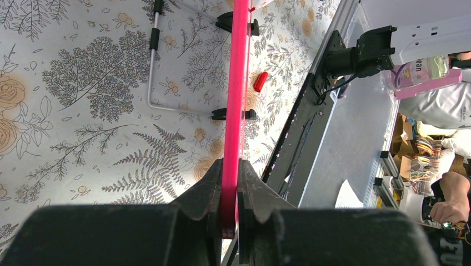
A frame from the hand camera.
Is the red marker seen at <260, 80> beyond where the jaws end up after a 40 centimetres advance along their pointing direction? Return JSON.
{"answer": false}
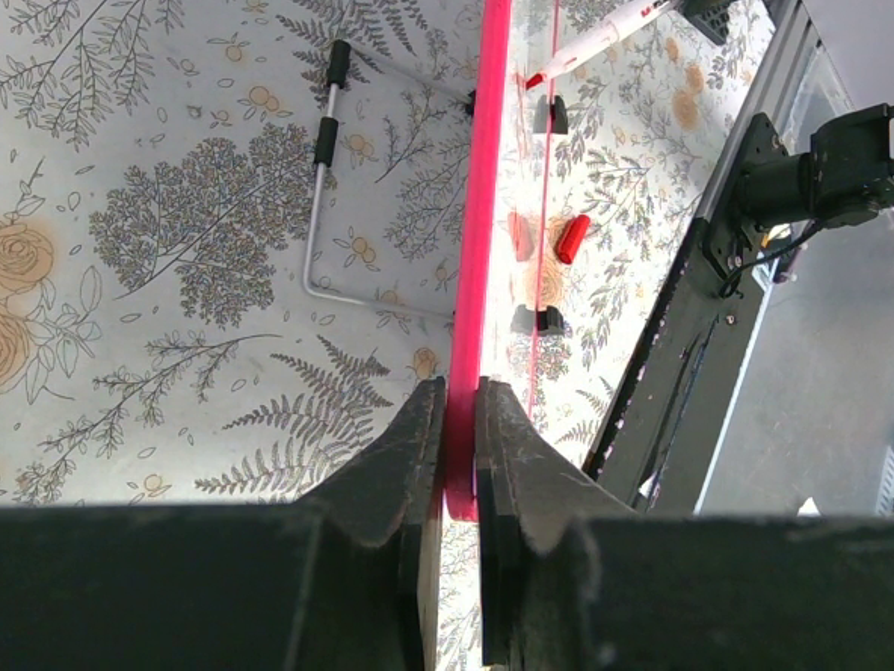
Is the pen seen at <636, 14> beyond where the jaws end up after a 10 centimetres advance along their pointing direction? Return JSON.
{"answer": true}
